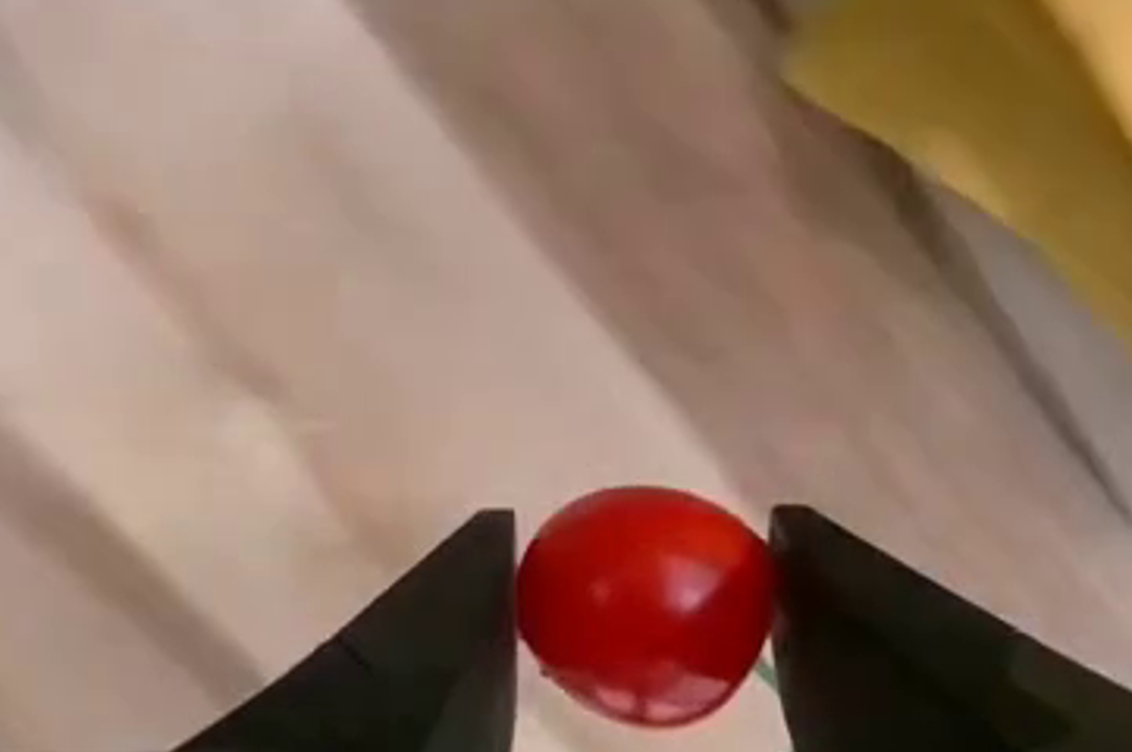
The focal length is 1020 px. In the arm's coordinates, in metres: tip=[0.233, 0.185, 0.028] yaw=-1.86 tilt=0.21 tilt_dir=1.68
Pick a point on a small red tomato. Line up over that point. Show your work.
Small red tomato: at (641, 606)
Where the gripper would land: (657, 548)
Gap right in the image ≈ -0.001 m
Gap up in the image ≈ 0.002 m
Image right, in the arm's axes = (cos(yaw), sin(yaw)) = (cos(-1.86), sin(-1.86)) = (-0.285, -0.958)
Image up, in the arm's axes = (-sin(yaw), cos(yaw)) = (0.958, -0.285)
Move = gap right × image right + gap up × image up = -0.001 × (-0.285, -0.958) + 0.002 × (0.958, -0.285) = (0.002, 0.000) m
Target = tip + move = (0.233, 0.185) + (0.002, 0.000) = (0.235, 0.185) m
Distance to move = √(0.002² + 0.000²) = 0.002 m
Lined up to begin with (within 0.02 m)? 0.002 < 0.02, so yes
